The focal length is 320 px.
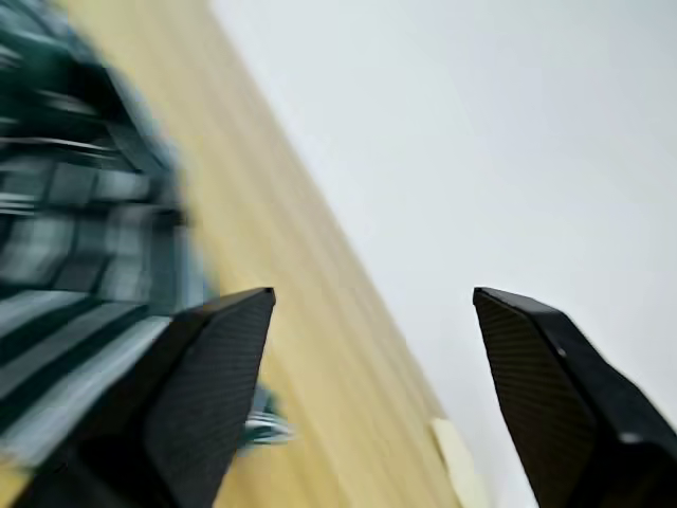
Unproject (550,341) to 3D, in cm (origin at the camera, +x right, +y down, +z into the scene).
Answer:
(4.0, 1.3, 6.2)

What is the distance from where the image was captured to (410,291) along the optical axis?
0.626 metres

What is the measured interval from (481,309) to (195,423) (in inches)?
3.05

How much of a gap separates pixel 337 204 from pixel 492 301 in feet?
1.871

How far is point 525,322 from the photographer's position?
0.069 meters

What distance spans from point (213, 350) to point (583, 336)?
7.5 cm

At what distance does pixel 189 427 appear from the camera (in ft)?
0.200

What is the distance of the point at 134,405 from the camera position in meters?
0.051

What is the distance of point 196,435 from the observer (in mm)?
63

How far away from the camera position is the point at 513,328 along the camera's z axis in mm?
74

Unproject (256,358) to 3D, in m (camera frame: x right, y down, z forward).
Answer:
(-0.024, 0.024, 0.091)

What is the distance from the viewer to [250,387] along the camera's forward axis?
8.7 centimetres

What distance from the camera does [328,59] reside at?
58.6 cm

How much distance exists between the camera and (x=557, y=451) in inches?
2.37

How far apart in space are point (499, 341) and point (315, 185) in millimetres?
593

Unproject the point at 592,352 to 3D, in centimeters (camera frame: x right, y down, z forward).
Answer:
(4.7, 1.5, 6.1)

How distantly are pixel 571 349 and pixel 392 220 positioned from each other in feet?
1.904
